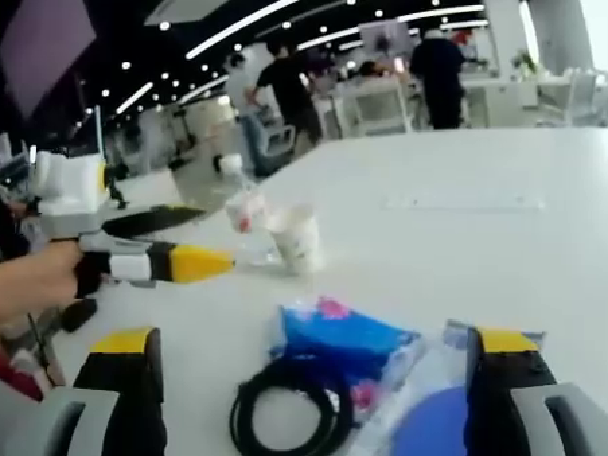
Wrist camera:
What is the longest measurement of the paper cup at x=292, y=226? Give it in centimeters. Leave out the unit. 9.4
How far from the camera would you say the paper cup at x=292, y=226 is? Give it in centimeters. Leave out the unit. 39.8
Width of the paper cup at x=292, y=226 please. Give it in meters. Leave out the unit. 0.059
